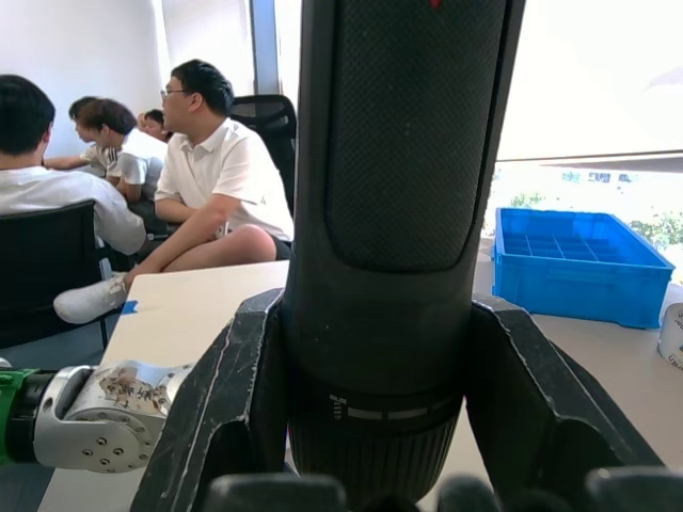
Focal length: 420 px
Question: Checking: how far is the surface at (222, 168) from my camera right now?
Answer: Around 51.7 inches.

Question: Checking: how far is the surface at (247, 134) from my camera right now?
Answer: Around 52.4 inches.

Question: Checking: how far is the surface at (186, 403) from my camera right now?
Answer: Around 2.4 inches.

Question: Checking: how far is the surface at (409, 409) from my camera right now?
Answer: Around 3.0 inches.

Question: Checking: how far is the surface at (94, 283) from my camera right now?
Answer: Around 49.8 inches.

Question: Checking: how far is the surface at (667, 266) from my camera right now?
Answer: Around 19.1 inches.

